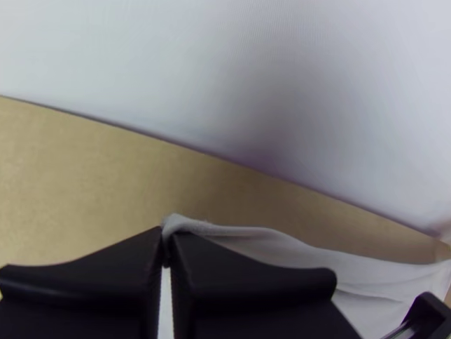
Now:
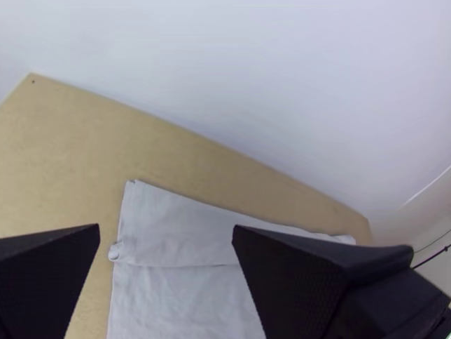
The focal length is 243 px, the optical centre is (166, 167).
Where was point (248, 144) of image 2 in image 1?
[369, 190]
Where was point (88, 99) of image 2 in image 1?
[67, 134]
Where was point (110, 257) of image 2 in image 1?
out of view
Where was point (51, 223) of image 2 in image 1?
out of view
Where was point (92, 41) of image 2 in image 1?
[42, 4]
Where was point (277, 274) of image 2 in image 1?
on the gripper
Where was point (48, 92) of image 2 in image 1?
out of view
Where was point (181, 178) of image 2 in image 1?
hidden
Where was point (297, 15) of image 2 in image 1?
out of view
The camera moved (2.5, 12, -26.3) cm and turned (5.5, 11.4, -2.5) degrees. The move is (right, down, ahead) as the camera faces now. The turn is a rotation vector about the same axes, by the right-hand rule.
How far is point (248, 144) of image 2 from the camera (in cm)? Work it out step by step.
Match in image 1: (369, 190)
Lens distortion: too large to triangulate
Depth ≈ 54.5 cm
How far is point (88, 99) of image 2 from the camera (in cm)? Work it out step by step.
Match in image 1: (67, 134)
Lens distortion: too large to triangulate
Depth ≈ 45.2 cm
